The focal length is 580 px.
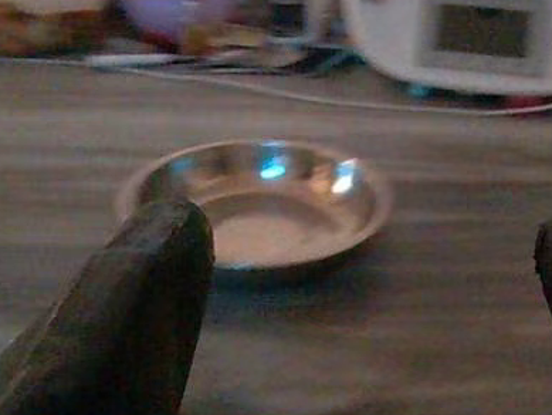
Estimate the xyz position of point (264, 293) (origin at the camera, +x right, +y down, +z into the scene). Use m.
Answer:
(-0.005, 0.041, 0.279)

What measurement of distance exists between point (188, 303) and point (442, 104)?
0.49 meters

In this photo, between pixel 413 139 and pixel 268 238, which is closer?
pixel 268 238

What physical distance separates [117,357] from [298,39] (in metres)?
0.69

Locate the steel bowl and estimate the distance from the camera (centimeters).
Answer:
(257,199), 34.3 centimeters

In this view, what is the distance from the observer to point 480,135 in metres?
0.47

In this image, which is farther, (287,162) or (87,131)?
(87,131)

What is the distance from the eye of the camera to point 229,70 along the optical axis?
606mm

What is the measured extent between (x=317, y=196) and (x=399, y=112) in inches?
8.68

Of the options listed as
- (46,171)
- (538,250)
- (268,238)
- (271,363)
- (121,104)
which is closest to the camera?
(538,250)

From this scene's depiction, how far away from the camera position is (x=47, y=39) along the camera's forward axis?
2.062 ft

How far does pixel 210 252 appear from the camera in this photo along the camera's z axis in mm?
105

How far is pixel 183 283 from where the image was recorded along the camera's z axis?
89 millimetres

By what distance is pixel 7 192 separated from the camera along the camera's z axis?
371 millimetres

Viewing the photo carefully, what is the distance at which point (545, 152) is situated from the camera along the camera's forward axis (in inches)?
17.41

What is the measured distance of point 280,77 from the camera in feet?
1.95

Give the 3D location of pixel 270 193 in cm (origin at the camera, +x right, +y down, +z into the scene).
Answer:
(-0.3, -0.8, 34.5)

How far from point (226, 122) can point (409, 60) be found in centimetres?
19.0
